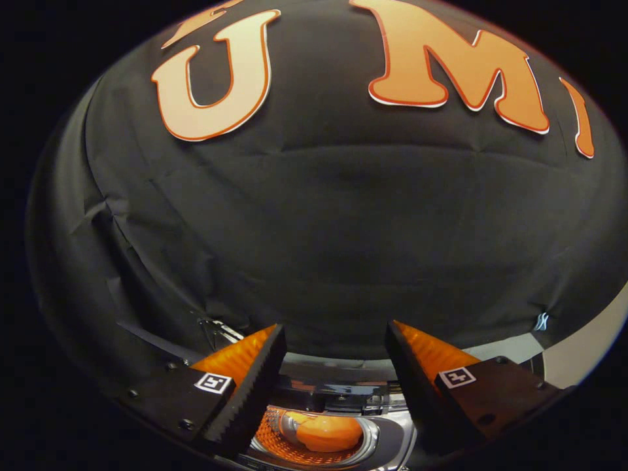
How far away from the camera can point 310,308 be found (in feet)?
1.967

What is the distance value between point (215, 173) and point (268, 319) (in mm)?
574

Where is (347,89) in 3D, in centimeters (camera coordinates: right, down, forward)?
(4.4, -26.1, 24.7)

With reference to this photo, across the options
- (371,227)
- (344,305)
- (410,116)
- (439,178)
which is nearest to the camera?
(410,116)

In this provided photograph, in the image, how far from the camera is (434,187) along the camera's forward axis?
322 mm

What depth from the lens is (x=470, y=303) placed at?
475mm

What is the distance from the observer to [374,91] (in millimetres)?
240

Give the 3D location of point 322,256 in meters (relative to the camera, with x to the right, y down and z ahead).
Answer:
(0.018, 0.054, 0.469)

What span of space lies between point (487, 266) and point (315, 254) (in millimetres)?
439

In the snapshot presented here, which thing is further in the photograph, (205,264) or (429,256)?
(205,264)

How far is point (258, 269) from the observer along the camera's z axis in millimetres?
540

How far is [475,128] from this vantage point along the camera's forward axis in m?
0.230

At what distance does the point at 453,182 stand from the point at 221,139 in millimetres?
443

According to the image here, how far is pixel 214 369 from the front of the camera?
78 mm

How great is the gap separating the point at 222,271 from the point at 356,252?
0.403 m

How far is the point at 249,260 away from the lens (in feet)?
1.731

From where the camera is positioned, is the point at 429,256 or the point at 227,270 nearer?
the point at 429,256
